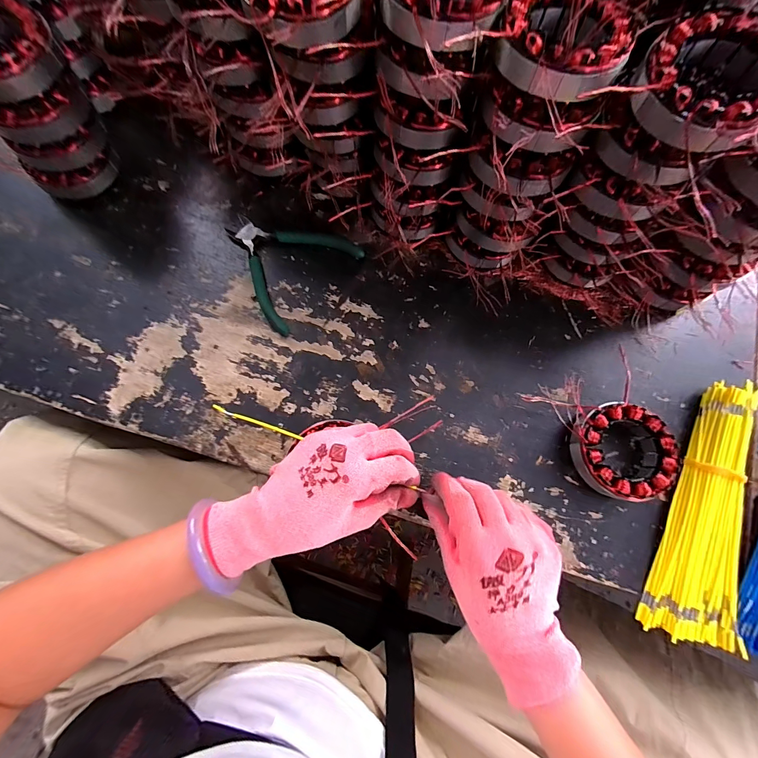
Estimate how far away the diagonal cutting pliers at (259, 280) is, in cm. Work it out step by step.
Opposite edges: (359, 246), (274, 331)
Real span across the line of sight ≈ 13.4 cm
Span in the image = √((359 - 274)² + (331 - 246)²) = 120 px
Focal length ≈ 340 px
Depth = focal length · real span / span in the image = 340 · 13.4 / 120 = 38.0 cm
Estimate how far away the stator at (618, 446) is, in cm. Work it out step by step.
Opposite edges: (569, 452), (679, 452)
Real span across the line of sight ≈ 10.5 cm
Span in the image = 679 - 569 = 110 px
Depth = focal length · real span / span in the image = 340 · 10.5 / 110 = 32.5 cm
